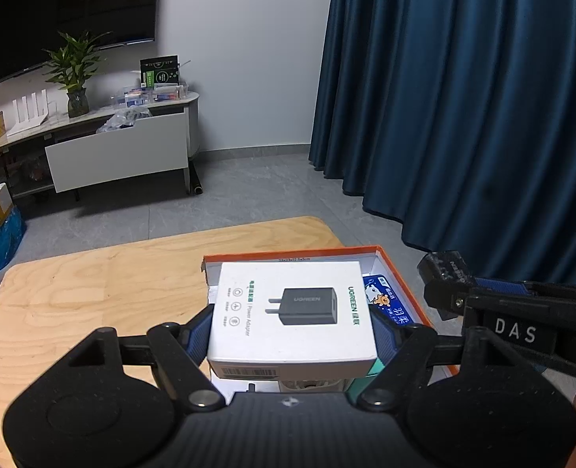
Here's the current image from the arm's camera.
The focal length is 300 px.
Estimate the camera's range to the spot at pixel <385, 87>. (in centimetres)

114.4 cm.

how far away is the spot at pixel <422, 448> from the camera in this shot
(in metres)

0.040 m.

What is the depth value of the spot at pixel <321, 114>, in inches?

59.8 in.

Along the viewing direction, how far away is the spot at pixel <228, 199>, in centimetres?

134.0 cm.

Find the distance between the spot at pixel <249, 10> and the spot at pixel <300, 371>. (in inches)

64.5 in.

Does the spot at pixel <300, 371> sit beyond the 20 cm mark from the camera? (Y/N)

N.

